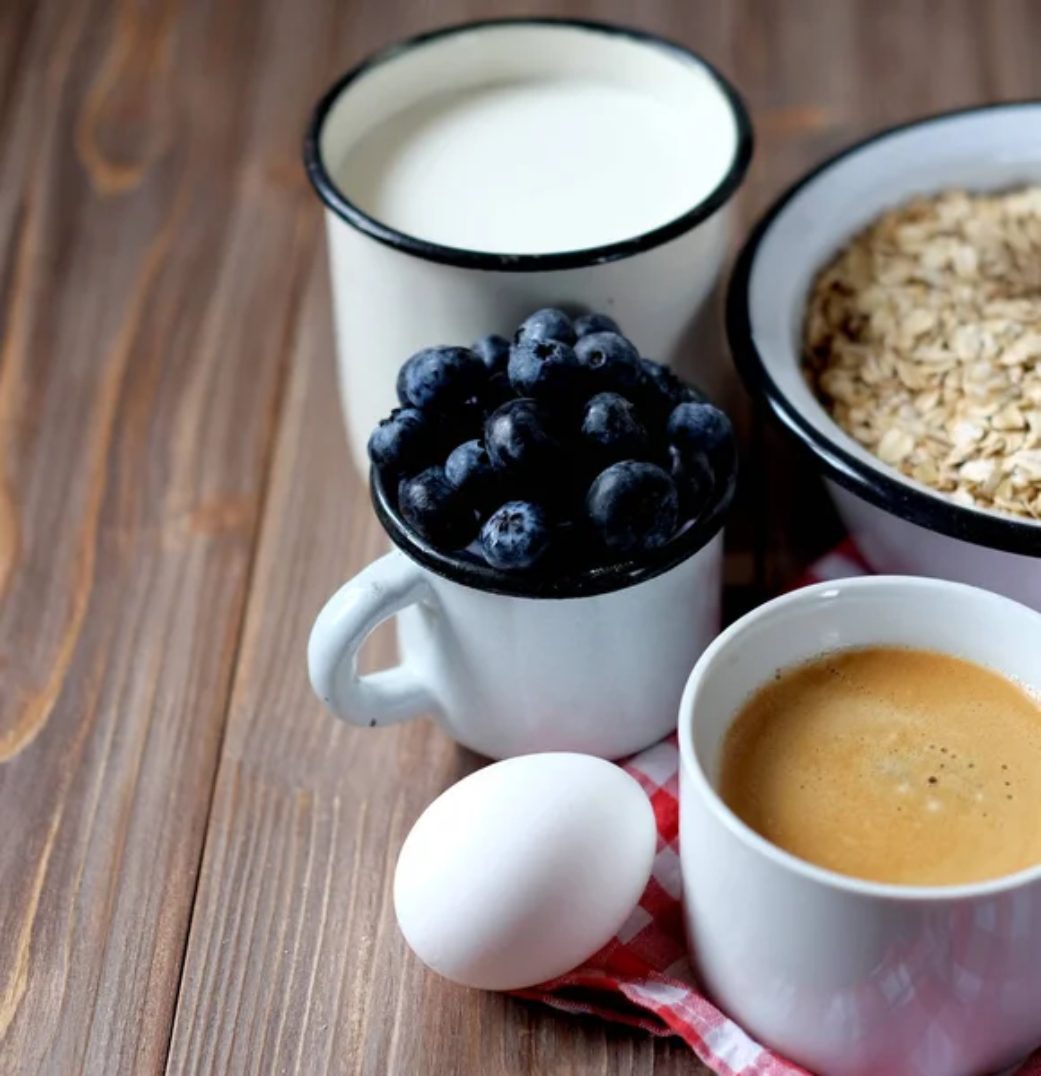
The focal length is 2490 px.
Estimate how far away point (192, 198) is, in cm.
69.1
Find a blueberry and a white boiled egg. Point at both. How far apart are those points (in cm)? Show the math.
Blueberry: pixel (632, 506), depth ≈ 47.6 cm
White boiled egg: pixel (524, 868), depth ≈ 45.8 cm
Offset in the image plane ≈ 7.0 cm
Depth offset = 47.6 − 45.8 = 1.8 cm
Total distance = √(offset in the image plane² + depth offset²) = √(7.0² + 1.8²) = 7.2 cm
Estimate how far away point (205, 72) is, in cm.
73.7
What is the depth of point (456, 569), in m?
0.485
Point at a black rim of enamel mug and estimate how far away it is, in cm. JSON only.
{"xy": [498, 259], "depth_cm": 52.1}
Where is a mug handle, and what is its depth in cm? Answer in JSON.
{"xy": [350, 637], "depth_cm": 49.3}
